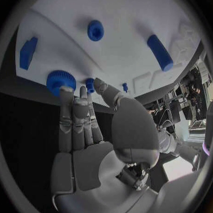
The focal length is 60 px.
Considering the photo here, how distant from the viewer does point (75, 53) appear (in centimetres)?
7.0

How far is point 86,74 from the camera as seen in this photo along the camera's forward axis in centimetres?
11.2

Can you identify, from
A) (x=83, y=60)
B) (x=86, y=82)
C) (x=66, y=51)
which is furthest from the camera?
(x=86, y=82)

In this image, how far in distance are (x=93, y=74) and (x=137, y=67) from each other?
0.308 feet

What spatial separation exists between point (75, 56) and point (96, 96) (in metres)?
0.14

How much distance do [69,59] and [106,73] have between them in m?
0.07

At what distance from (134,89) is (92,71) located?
6.47 inches

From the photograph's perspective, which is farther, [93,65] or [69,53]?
[93,65]

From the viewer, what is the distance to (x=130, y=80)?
0.522 feet

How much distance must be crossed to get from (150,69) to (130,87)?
0.08m

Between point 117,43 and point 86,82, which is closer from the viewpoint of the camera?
point 117,43

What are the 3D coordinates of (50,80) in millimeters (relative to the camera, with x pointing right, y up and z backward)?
(-96, 36, -78)

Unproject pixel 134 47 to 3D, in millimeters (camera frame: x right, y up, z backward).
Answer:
(43, 73, -74)

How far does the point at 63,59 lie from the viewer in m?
0.07

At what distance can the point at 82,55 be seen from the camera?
0.247ft

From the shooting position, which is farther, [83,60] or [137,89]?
[137,89]

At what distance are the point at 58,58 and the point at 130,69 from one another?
0.438ft

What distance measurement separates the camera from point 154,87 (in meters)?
0.23

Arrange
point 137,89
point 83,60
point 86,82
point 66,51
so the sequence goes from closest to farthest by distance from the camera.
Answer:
point 66,51
point 83,60
point 86,82
point 137,89

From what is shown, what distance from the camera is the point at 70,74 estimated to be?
0.10 meters

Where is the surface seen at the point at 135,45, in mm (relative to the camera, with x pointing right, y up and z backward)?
(44, 73, -71)

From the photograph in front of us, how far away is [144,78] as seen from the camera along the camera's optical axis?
0.15 metres

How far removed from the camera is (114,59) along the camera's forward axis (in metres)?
0.09
